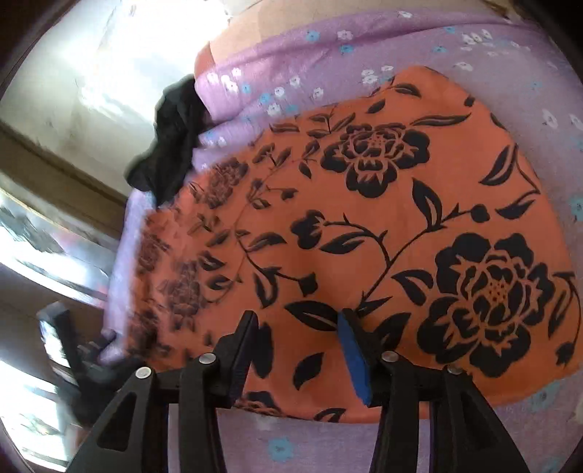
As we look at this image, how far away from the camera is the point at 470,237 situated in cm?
9.3

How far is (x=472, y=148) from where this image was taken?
100mm

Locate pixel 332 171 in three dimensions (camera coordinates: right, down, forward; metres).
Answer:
(0.028, -0.063, 0.158)

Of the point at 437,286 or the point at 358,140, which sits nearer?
the point at 437,286

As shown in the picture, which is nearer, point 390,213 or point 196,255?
point 390,213

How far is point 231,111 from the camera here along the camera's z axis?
401mm

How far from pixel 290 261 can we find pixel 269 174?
0.095 m

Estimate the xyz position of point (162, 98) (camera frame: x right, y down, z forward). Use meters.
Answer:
(-0.384, -0.456, 0.443)

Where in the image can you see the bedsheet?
(473,43)

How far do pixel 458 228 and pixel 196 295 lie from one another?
0.689 feet

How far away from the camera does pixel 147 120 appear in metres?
0.658

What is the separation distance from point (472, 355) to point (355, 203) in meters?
0.114

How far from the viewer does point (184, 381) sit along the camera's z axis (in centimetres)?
6.1

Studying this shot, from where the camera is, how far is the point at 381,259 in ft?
0.388

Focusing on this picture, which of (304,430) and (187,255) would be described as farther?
(187,255)

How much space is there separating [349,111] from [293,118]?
0.064m

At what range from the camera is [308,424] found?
11.8 cm

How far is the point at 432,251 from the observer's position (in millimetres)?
104
